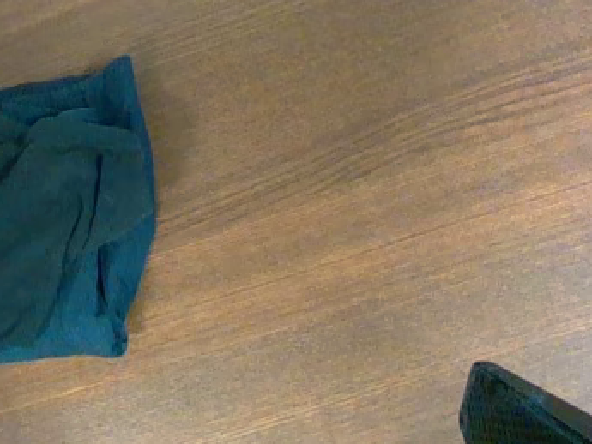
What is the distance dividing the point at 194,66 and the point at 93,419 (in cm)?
33.6

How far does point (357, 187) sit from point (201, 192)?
0.449 ft

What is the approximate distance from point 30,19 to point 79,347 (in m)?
0.352

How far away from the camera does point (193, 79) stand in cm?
52.0

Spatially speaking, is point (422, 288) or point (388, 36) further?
point (388, 36)

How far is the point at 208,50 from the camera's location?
52.4cm

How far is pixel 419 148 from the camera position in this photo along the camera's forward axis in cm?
49.5

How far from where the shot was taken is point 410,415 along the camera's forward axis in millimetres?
458

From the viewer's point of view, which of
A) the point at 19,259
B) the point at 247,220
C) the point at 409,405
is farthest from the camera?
the point at 247,220

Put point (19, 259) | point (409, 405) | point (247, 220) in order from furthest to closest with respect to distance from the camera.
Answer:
point (247, 220)
point (409, 405)
point (19, 259)

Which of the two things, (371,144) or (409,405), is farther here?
(371,144)

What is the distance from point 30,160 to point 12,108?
0.089m

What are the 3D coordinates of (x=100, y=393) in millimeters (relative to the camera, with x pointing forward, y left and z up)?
(472, 171, -151)

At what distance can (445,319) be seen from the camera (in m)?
0.469

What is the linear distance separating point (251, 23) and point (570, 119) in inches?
11.21

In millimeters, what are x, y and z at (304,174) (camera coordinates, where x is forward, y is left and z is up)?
(497, -6, 42)

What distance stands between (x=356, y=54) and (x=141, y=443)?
1.278 feet

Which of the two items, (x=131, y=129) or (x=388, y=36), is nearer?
(x=131, y=129)

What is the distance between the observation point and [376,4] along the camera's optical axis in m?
0.521

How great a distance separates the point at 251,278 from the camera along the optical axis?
0.484 m

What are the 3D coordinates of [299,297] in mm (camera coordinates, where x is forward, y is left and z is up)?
(479, -1, -63)

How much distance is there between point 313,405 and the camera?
1.519 feet

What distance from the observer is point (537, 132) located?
1.613 feet
